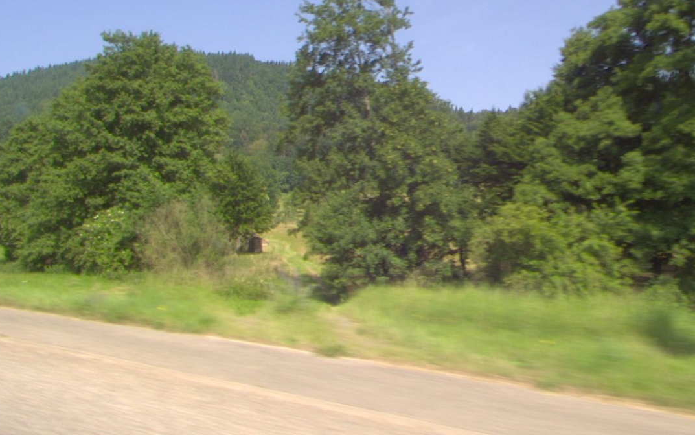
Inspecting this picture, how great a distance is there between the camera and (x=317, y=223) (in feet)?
111

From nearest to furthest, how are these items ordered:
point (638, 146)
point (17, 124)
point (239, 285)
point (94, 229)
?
1. point (638, 146)
2. point (239, 285)
3. point (94, 229)
4. point (17, 124)

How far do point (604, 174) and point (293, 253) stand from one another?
58.3 m

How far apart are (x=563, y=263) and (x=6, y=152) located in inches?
2261

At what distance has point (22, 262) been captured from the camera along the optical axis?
2313 inches

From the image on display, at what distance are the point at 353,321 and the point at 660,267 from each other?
22.7 m

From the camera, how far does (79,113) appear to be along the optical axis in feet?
176

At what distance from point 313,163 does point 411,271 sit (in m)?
8.48

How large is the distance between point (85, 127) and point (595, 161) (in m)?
46.1

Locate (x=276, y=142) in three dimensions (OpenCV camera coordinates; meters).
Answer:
(-4.01, -4.16, 37.43)

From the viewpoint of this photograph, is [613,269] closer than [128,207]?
Yes

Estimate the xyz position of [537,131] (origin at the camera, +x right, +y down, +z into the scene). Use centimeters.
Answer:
(951, -410, 3081)

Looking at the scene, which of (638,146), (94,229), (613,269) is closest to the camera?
(613,269)

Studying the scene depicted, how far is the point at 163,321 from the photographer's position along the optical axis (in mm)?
8605

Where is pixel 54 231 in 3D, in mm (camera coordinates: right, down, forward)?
(-26217, 1152, 60845)

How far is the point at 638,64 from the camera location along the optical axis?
91.6 ft

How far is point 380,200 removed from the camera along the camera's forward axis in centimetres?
3320

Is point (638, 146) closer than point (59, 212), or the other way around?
point (638, 146)

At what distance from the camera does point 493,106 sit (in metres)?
34.1

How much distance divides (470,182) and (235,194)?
4700cm

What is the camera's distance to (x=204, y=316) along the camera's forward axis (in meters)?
8.54

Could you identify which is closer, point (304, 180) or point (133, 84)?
point (304, 180)

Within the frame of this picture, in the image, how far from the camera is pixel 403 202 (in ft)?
111
